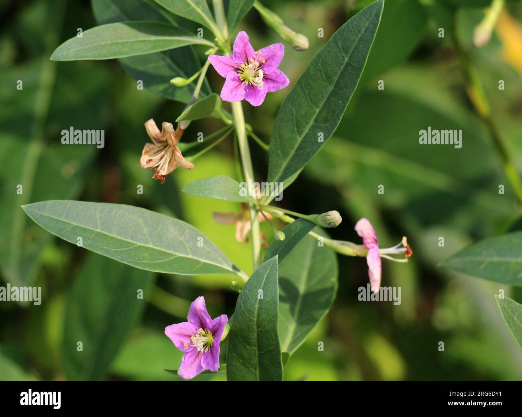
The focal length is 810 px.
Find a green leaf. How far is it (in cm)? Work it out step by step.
Position in the image: (132, 236)
Edge pixels: (24, 206), (237, 269)
Span in pixels = sqrt((237 - 24)^2 + (269 - 206)^2) = 222 px
Real span ≈ 3.9 cm
Distance from the camera = focal length * real span / span in pixels = 810 * 3.9 / 222 = 14.2 cm
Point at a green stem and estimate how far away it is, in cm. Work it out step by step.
Position in the image: (247, 179)
Edge pixels: (236, 101), (258, 266)
Span in pixels = sqrt((258 - 236)^2 + (266 - 101)^2) = 166 px
Real span ≈ 3.1 cm
Distance from the camera = focal length * real span / span in pixels = 810 * 3.1 / 166 = 15.1 cm
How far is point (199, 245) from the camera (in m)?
0.149
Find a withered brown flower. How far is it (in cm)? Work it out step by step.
Position in the image: (163, 150)
Edge pixels: (153, 119), (164, 181)
Span in pixels = sqrt((164 - 153)^2 + (181 - 119)^2) = 63 px
Real span ≈ 1.1 cm
Distance from the camera = focal length * real span / span in pixels = 810 * 1.1 / 63 = 14.1 cm
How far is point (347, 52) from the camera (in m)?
0.139
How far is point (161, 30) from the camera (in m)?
0.153
